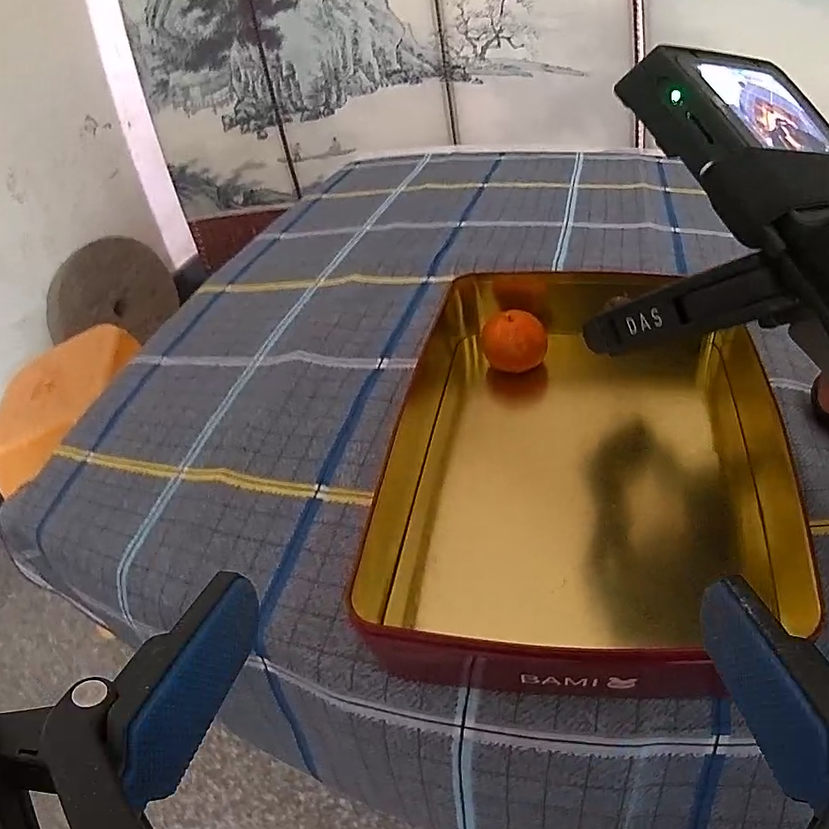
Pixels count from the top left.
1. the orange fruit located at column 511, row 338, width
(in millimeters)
39 millimeters
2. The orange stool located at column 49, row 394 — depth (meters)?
0.685 meters
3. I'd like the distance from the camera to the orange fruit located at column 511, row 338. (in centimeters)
32.0 centimeters
